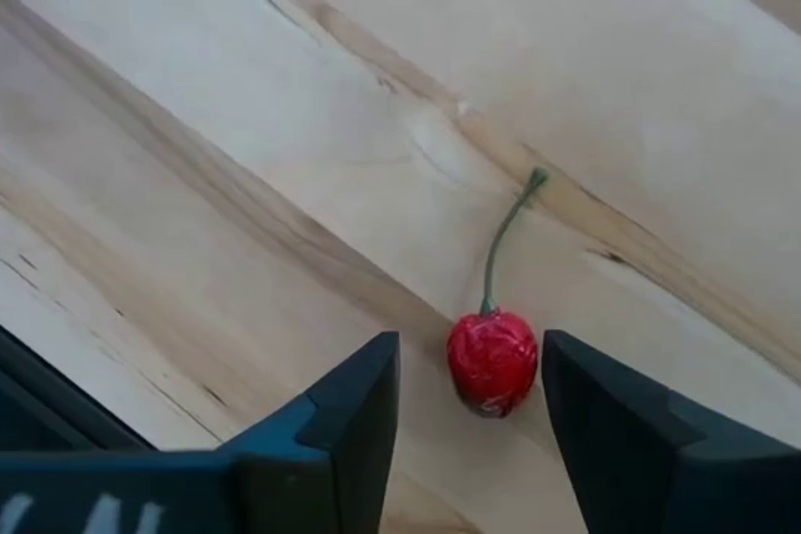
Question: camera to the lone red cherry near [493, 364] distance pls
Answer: 10.5 centimeters

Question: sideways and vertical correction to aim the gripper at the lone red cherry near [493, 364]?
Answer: right by 0.4 centimeters, down by 0.0 centimeters

